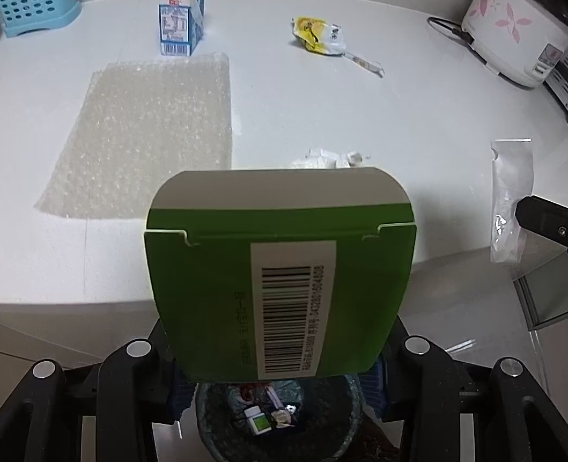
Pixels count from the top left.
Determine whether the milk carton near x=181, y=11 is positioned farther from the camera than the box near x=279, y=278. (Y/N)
Y
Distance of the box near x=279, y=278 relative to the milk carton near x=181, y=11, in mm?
about 375 mm
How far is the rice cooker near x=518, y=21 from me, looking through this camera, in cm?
about 39.2 cm
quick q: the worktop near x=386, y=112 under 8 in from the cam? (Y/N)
N
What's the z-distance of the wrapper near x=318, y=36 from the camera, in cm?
about 42.1 cm
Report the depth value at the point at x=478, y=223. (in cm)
about 32.2 cm
